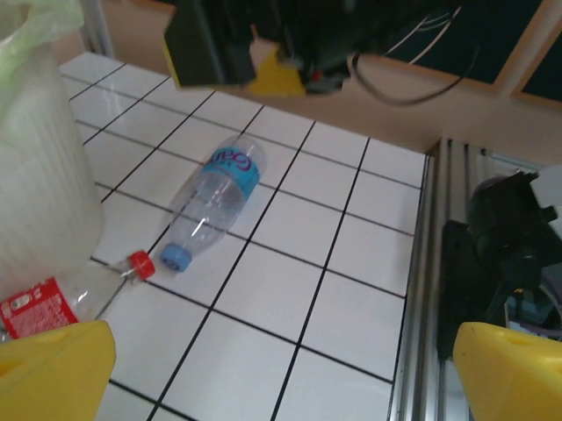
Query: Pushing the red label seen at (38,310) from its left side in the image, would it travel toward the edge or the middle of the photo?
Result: The middle
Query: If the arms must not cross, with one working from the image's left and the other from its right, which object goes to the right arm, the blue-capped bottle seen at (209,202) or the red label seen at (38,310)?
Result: The blue-capped bottle
